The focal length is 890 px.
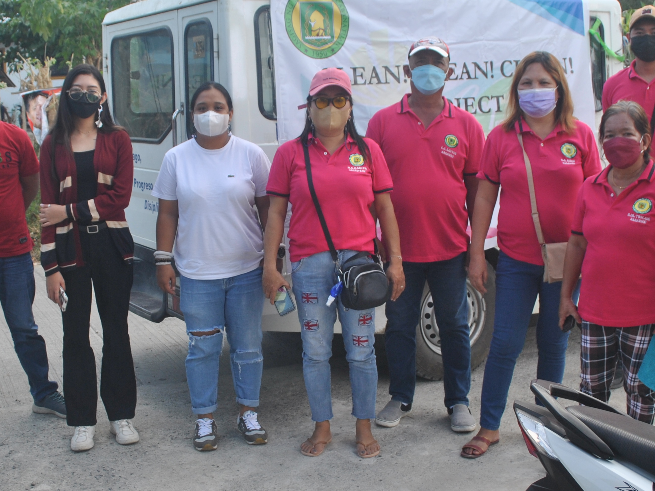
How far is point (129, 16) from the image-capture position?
17.5ft

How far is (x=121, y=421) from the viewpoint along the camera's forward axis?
14.6ft

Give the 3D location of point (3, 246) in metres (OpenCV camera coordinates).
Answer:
(-1.68, 0.01, 4.51)

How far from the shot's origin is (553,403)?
240cm

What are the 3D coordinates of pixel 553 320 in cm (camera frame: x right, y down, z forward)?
(105, 35, 424)

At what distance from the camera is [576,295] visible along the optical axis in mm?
4162

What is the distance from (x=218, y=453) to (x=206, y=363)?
1.44 ft

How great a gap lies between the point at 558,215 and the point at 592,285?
58cm

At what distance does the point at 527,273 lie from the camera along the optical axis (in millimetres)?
4157

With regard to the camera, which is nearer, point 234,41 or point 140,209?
point 234,41

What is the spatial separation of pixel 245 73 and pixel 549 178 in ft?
5.21

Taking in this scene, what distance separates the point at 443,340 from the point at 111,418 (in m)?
1.74

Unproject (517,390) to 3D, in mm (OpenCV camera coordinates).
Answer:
(1083, 832, 5198)

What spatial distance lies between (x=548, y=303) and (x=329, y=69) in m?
1.49

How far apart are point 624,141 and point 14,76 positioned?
1686 cm

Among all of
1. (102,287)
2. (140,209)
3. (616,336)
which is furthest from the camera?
(140,209)

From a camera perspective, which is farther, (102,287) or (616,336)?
(102,287)

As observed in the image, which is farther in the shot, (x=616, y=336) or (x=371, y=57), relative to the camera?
(x=371, y=57)

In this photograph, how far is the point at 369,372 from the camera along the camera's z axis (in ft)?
14.0

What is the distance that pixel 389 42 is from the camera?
500cm

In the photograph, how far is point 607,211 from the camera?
3.50 metres

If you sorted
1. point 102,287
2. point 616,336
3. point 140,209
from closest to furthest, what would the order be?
point 616,336 < point 102,287 < point 140,209

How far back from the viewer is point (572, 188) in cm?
408
